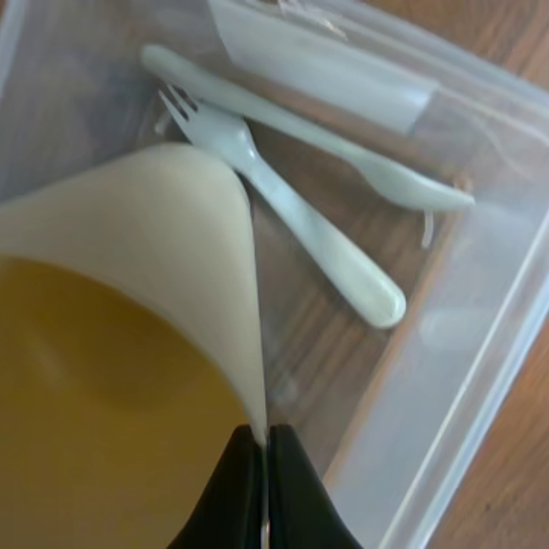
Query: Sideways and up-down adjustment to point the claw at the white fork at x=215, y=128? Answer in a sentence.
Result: Getting the TCP in line with the white fork takes 1.0 inches to the left and 1.2 inches up.
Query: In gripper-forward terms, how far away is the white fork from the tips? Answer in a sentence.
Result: The axial distance from the jaws to the white fork is 6.7 inches.
